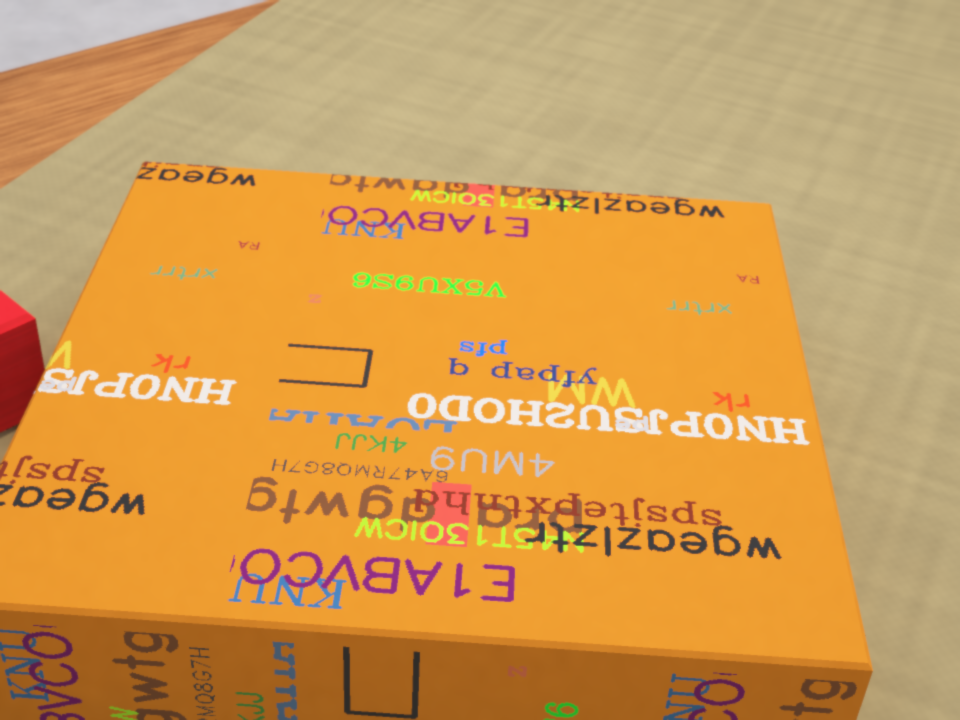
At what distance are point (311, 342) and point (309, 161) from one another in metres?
0.129

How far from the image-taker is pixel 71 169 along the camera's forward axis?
381mm

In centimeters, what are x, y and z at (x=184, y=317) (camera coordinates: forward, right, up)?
(27.7, -5.8, 0.8)

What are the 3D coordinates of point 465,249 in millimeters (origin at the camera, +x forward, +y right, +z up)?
(301, -3, 24)

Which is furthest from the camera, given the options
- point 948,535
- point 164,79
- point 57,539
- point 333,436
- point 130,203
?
point 164,79

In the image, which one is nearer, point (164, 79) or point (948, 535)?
point (948, 535)

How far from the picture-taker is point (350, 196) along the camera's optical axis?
0.315 meters

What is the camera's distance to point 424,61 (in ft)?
1.451

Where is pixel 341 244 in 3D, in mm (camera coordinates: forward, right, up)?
(300, -29, 25)

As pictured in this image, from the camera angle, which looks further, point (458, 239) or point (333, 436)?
point (458, 239)

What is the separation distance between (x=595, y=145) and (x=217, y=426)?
0.188m

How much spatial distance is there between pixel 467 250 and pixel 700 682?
11.6 cm

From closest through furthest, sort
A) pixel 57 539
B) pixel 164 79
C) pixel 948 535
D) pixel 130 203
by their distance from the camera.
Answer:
pixel 57 539 < pixel 948 535 < pixel 130 203 < pixel 164 79

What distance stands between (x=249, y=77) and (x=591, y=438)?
0.720 ft

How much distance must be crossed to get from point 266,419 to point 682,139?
19.9 cm

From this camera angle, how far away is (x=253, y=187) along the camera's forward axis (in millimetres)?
316

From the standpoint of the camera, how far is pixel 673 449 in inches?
9.96

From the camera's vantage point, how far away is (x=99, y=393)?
0.258 meters

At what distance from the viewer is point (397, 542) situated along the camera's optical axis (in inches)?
9.11

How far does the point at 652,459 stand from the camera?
9.87 inches

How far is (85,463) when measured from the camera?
24.3 centimetres

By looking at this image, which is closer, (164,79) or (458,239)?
(458,239)

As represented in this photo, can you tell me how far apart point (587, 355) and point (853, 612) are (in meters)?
0.075
